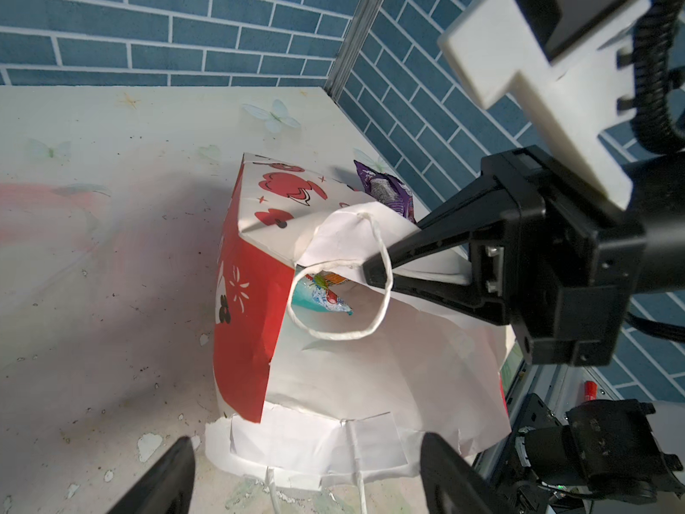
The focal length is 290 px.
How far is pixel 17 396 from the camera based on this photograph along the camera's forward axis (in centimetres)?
19.3

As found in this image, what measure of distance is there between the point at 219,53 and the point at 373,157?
35.2cm

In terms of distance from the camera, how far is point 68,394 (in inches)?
8.26

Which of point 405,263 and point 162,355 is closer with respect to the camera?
point 405,263

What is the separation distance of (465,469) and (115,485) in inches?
10.67

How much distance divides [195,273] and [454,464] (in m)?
0.323

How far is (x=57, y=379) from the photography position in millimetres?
211

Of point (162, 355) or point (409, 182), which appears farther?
point (409, 182)

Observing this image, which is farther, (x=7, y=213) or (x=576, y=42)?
(x=7, y=213)

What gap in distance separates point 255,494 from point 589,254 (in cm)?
28.8

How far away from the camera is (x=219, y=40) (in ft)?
1.657

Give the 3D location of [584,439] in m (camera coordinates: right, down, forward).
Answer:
(0.262, 0.187, 0.336)

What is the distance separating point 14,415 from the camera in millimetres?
186

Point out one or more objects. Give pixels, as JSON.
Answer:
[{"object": "teal-white packet", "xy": [320, 299]}]

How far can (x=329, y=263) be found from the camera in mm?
154

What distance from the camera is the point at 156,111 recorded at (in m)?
0.426

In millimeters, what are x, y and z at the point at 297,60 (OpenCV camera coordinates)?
(-105, -399, 658)

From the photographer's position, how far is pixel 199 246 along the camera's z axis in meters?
0.345
